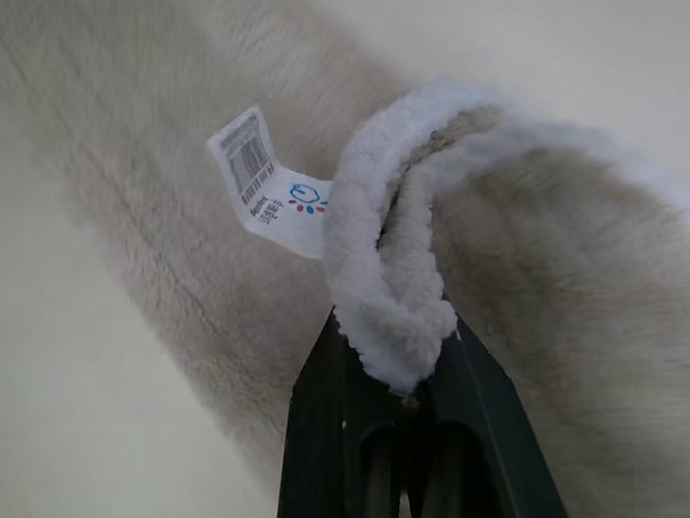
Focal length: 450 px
Distance of the point at [561, 310] relative to the small printed label @ [264, 183] in cm?
=> 7.4
Distance of the point at [364, 171] relative to the point at [427, 332] in cm?
=> 2.8
Distance of the point at [164, 229] relative to the point at [212, 350] in cm?
=> 3.2
Distance of the point at [235, 262] relative to the point at [195, 203] in cm?
=> 2.0
Need to know if the point at [427, 332] is further from the camera than the small printed label @ [264, 183]. Answer yes or no.
=> no
Given the point at [561, 310] and the point at [195, 203], return the one closer to the camera.
=> point at [561, 310]
Say whether the point at [235, 262] is located less than 5 centimetres from the camera that shot this. Answer yes or no.
=> no
